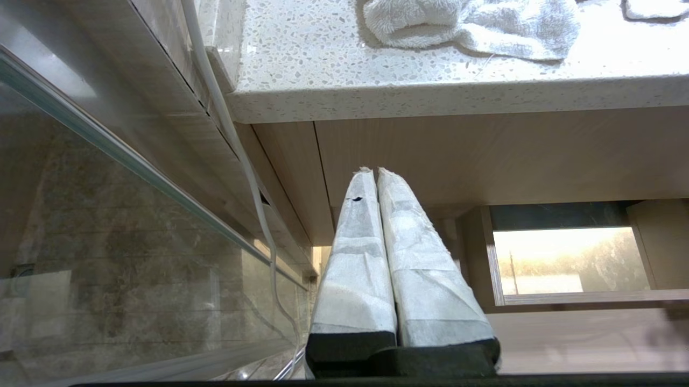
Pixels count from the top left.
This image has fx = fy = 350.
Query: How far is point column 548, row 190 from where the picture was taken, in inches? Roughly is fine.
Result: Maybe 21 in.
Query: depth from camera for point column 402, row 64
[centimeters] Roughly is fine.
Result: Its depth is about 25 cm.
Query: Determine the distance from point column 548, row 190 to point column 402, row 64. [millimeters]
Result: ~405 mm
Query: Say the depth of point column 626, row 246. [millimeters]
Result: Somewhere near 792 mm.
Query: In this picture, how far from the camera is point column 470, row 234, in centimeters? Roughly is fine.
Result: Looks like 74 cm.
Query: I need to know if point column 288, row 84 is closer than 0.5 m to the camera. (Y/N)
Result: Y
